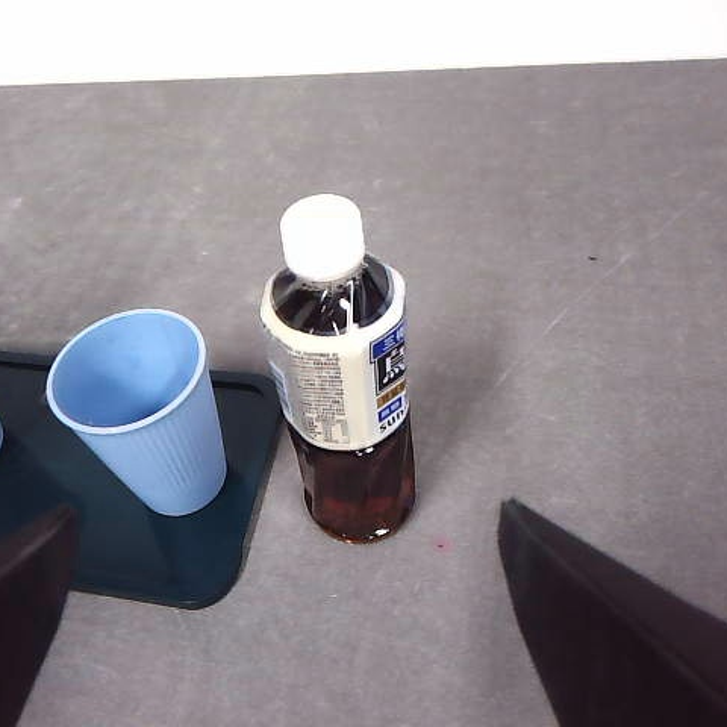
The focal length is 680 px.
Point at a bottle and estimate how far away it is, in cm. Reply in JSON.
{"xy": [330, 314], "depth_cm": 26.1}
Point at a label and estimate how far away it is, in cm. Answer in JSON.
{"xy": [341, 385], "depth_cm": 27.8}
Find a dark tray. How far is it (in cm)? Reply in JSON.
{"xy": [143, 553], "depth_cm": 39.5}
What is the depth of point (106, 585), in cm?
38.3
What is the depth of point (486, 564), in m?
0.37
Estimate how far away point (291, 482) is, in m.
0.42
